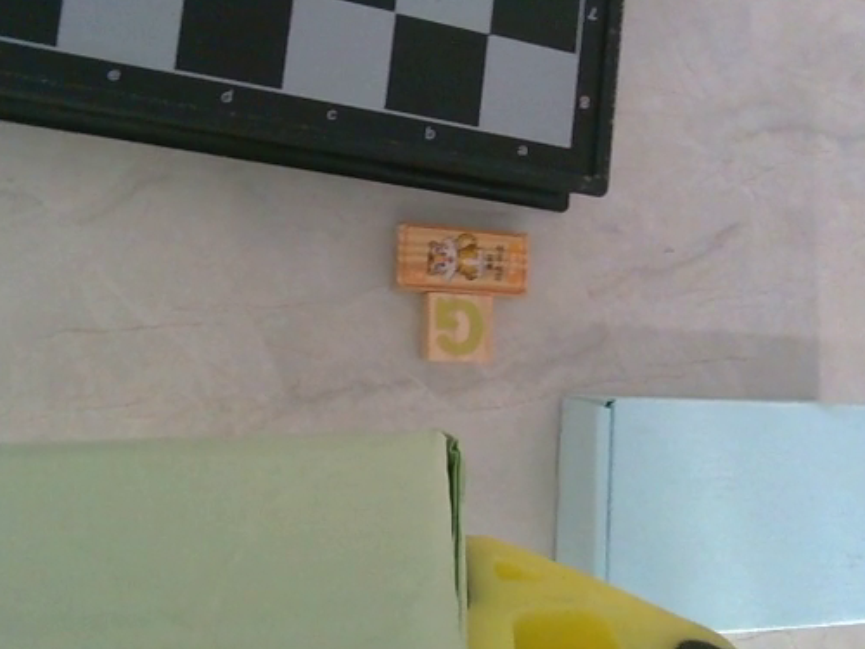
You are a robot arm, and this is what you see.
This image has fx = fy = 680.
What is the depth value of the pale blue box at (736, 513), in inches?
Roughly 11.8 in.

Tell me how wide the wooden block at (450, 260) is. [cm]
2.8 cm

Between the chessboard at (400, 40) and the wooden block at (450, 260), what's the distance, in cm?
9.3 cm or so.

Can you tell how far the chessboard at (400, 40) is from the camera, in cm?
About 27.1 cm.

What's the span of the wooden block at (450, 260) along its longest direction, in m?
Estimated 0.059 m.

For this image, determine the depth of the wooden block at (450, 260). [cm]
Estimated at 30.1 cm.

